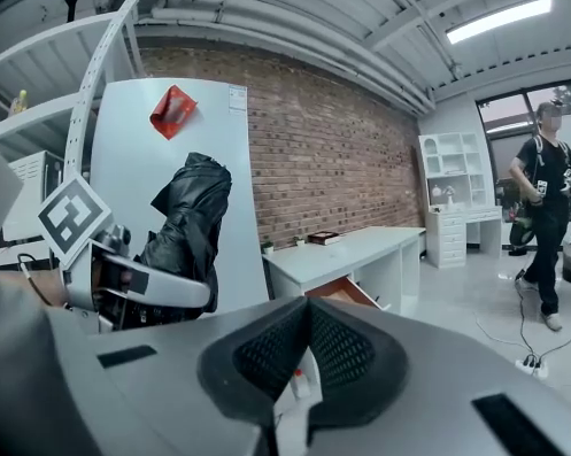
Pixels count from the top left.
From the lens, the point at (231, 194) is about 0.6 m away.
The camera sees the point at (455, 167) at a depth of 1.7 m.
The point at (422, 252) sits 2.2 m from the camera.
From the look of it, the point at (406, 117) is 2.1 m from the camera.
